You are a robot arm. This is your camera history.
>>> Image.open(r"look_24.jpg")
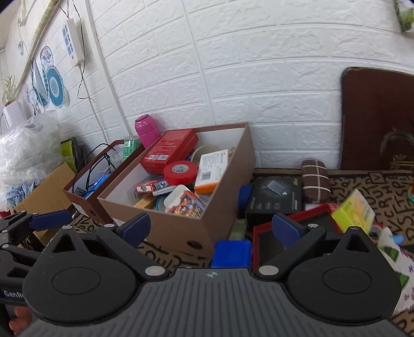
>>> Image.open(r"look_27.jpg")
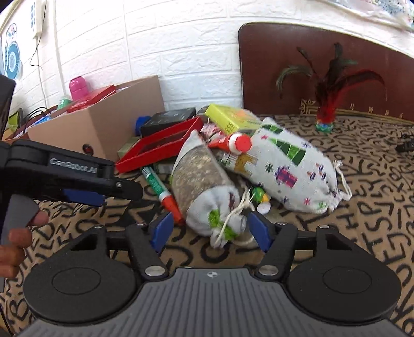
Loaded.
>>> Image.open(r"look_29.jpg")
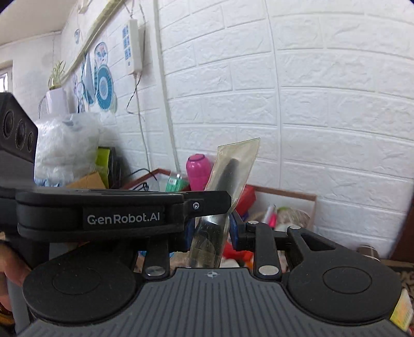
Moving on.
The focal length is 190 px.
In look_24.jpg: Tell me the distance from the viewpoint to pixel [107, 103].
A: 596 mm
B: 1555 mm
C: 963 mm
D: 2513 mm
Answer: A
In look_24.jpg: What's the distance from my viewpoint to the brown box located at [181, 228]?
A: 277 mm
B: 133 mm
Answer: A
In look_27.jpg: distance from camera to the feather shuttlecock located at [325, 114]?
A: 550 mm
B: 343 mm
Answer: B
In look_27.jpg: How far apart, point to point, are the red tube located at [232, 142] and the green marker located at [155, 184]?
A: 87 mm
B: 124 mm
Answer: B
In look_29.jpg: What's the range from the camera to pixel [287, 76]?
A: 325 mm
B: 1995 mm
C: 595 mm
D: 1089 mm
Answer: A
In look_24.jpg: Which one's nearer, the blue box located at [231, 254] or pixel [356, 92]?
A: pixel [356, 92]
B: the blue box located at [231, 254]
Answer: B
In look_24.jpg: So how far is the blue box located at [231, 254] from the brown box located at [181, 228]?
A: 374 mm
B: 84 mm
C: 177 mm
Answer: B
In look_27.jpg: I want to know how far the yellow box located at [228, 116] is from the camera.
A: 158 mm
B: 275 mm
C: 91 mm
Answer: B
